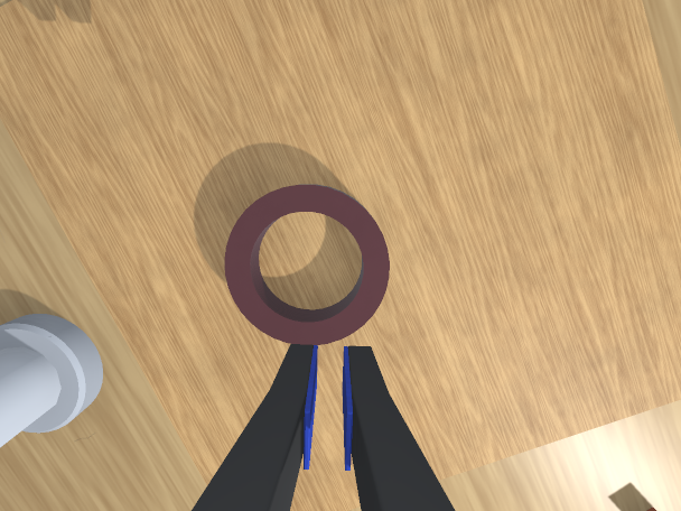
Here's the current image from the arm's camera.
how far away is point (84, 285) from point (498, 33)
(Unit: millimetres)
344 mm

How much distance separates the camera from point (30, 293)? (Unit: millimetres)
268 mm

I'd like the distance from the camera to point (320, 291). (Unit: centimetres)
26.1 cm

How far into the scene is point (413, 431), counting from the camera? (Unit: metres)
0.285 m

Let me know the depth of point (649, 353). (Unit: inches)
10.5 in

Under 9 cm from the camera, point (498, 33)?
No

